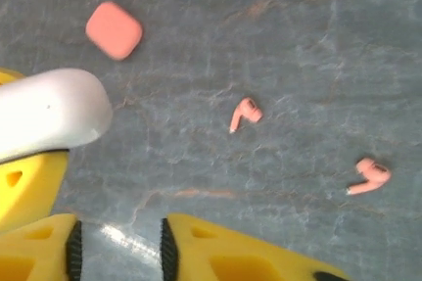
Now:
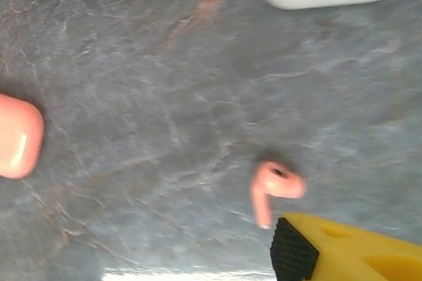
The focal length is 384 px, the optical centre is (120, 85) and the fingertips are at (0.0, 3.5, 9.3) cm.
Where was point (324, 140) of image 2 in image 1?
[283, 100]
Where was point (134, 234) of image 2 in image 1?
[162, 114]
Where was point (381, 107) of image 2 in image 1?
[319, 94]
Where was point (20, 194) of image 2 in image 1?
[110, 70]
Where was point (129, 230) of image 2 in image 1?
[161, 111]
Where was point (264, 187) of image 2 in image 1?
[241, 111]
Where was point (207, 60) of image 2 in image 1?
[242, 37]
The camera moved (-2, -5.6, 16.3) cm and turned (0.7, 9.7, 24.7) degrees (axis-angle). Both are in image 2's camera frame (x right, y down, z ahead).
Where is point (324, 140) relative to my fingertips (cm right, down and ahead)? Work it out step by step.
In image 1: (283, 100)
Lens distortion: small
With the camera's turn undone = (283, 100) rotated by (-0.7, -9.7, -24.7) degrees = (205, 51)
Disparity in x = 205 - 324 = -119 px
Pixels from centre = 205 - 120 = 85 px
Depth = (focal length * move right - pixels from centre * move ahead) / disparity = (384 * (-2) - 85 * 16.3) / (-119) = (-768 - 1385.5) / (-119) = -2153.5 / (-119) = 18.1 cm
Right of the camera = (x - centre x) * depth / focal length = (324 - 120) * 18.1 / 384 = 9.6 cm
Down from the camera = (y - centre y) * depth / focal length = (140 - 85) * 18.1 / 384 = 2.6 cm
From the fingertips = (right, down, depth) - fingertips = (9.6, 2.6, 18.1) - (0.0, 3.5, 9.3) = (9.6, -0.9, 8.8) cm
Between the fingers? no
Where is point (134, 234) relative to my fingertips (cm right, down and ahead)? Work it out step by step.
In image 1: (162, 114)
Lens distortion: small
With the camera's turn undone = (162, 114) rotated by (-0.7, -9.7, -24.7) degrees = (108, 112)
Disparity in y = 112 - 234 = -122 px
Pixels from centre = 112 - 85 = 27 px
Depth = (focal length * move down - pixels from centre * move ahead) / disparity = (384 * (-5.6) - 27 * 16.3) / (-122) = (-2150.4 - 440.1) / (-122) = -2590.5 / (-122) = 21.2 cm
Right of the camera = (x - centre x) * depth / focal length = (134 - 120) * 21.2 / 384 = 0.8 cm
Down from the camera = (y - centre y) * depth / focal length = (234 - 85) * 21.2 / 384 = 8.2 cm
From the fingertips = (right, down, depth) - fingertips = (0.8, 8.2, 21.2) - (0.0, 3.5, 9.3) = (0.8, 4.7, 11.9) cm
Between the fingers? no
